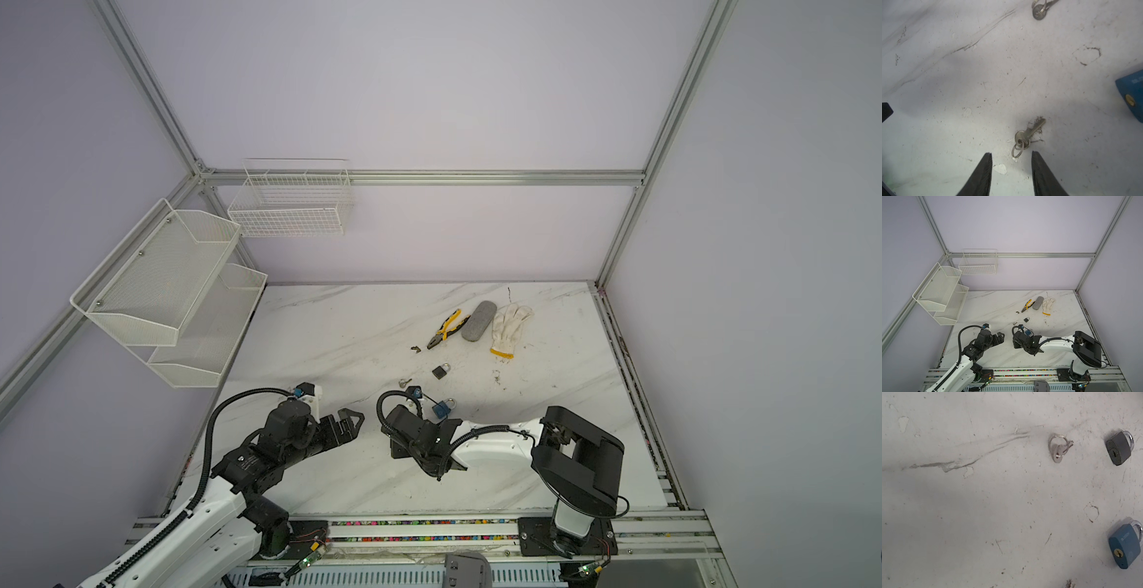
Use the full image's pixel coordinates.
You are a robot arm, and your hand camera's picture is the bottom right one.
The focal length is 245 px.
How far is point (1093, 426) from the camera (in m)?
0.29
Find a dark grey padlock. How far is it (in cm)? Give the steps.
Location: (1119, 447)
Endpoints: (1114, 433), (1127, 459)
Size in the image = √((1127 - 1114)² + (459 - 433)²) = 29 px
Real size ≈ 3.4 cm
Depth = focal length × real size / size in the image = 245 × 3.4 / 29 = 28.7 cm
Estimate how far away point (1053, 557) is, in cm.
23.0
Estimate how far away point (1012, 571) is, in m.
0.20
